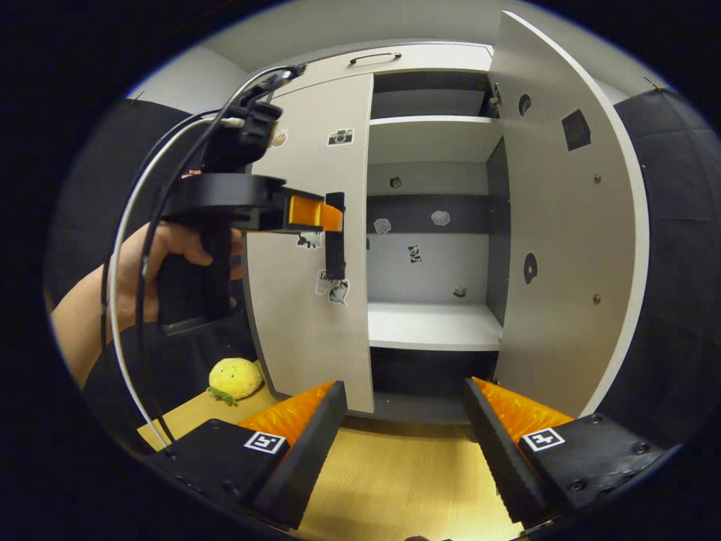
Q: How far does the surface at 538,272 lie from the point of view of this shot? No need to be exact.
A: 21 cm
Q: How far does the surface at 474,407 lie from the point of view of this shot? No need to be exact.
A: 11 cm
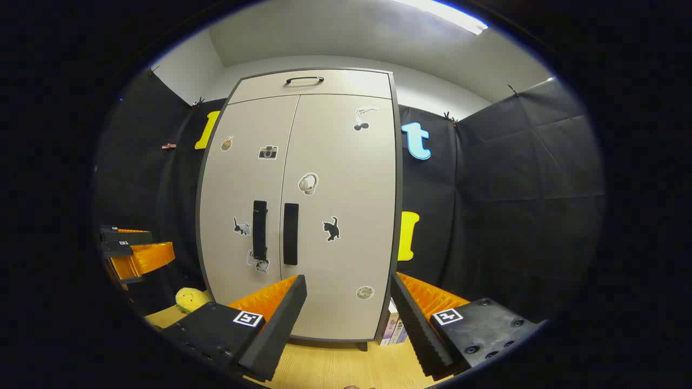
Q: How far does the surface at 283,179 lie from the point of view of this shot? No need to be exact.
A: 36 cm
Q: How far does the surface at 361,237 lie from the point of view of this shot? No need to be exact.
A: 35 cm
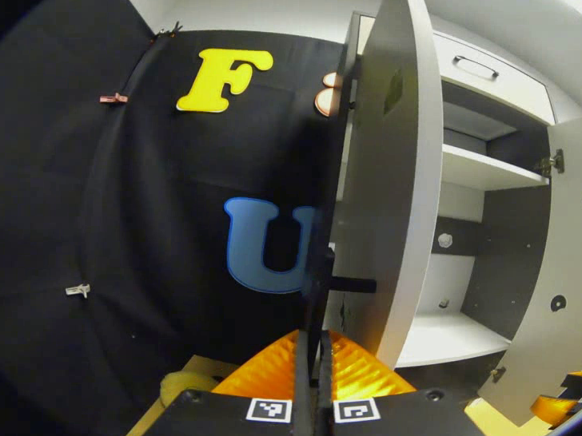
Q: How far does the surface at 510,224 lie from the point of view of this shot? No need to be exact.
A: 49 cm
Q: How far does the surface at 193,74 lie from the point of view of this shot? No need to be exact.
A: 70 cm
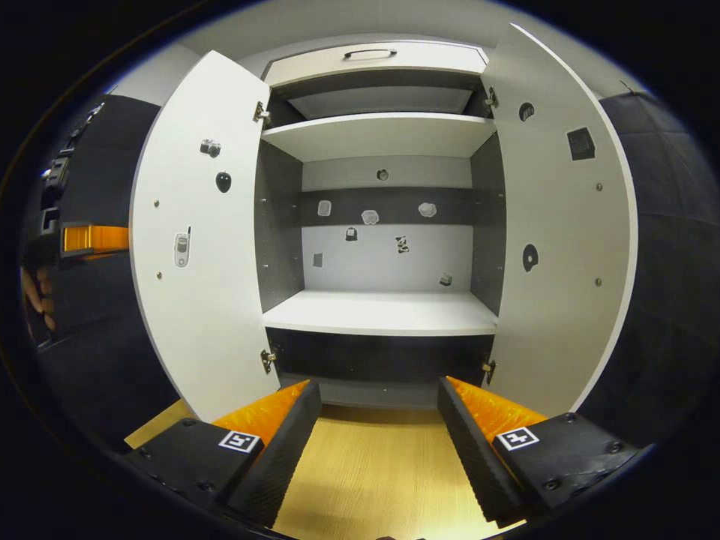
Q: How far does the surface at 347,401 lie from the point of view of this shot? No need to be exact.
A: 44 cm
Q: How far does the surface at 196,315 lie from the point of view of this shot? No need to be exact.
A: 29 cm
